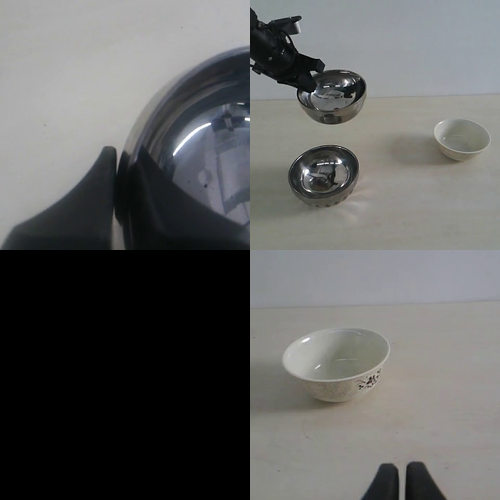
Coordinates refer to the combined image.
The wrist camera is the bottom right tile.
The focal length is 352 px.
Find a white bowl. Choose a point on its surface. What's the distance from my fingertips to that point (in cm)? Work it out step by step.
Where the fingertips would meet: pixel (402, 487), depth ~ 12.0 cm
White bowl: pixel (337, 363), depth ~ 47.3 cm
Forward = object depth - fingertip depth = 47.3 - 12.0 = 35.3 cm
Right of the fingertips ~ -8.8 cm
Down from the fingertips ~ -7.3 cm
Straight-line distance = sqrt(forward**2 + right**2 + down**2) = sqrt(35.3**2 + (-8.8)**2 + (-7.3)**2) = 37.1 cm
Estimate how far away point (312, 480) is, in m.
0.33
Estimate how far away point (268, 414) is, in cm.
41.0
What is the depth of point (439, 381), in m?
0.46
